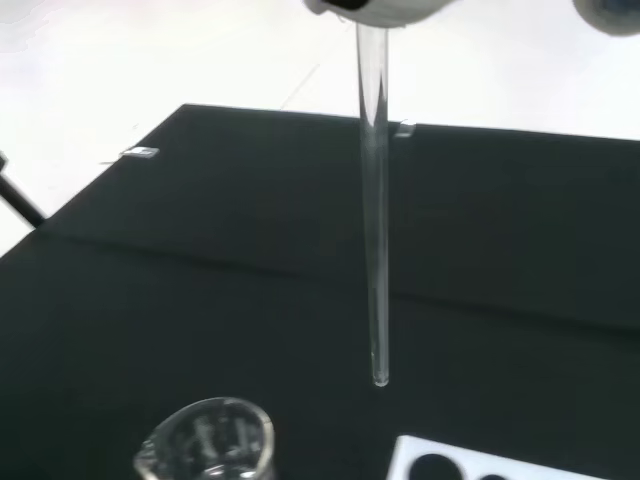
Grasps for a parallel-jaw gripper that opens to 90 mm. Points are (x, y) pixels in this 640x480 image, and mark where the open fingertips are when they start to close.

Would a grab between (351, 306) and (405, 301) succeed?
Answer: Yes

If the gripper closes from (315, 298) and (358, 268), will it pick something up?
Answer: No

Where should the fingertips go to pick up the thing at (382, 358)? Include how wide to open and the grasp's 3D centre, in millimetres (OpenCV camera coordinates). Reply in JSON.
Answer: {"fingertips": [[340, 310], [413, 296]], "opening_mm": 52, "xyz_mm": [37, 43, 416]}

